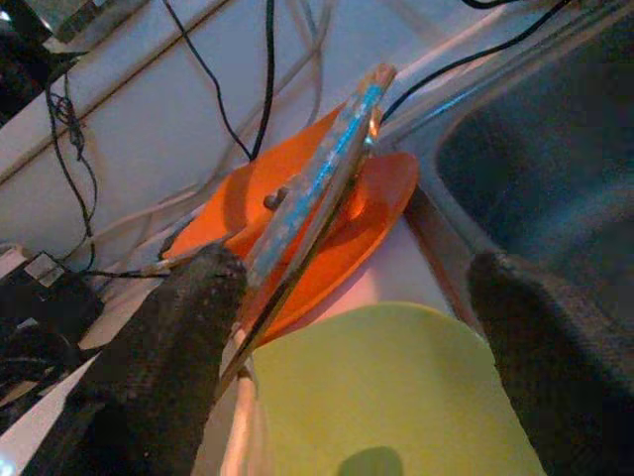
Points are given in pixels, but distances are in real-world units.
Euclidean distance the point at [296, 109] to the point at [531, 426] - 41.7 centimeters
camera depth of the point at [367, 452] - 13.9 centimeters
3D dist the point at [251, 158] to the point at [224, 35] - 12.7 centimeters
direct distance the point at [367, 452]–the point at [102, 161] - 45.4 centimeters
the point at [224, 35] z distance from camera - 39.8 centimeters
the point at [104, 355] distance from viewpoint - 6.4 centimeters
closer to viewer the point at [531, 426] vs the point at [296, 109] - The point at [531, 426]
the point at [251, 158] observed depth - 45.0 centimeters
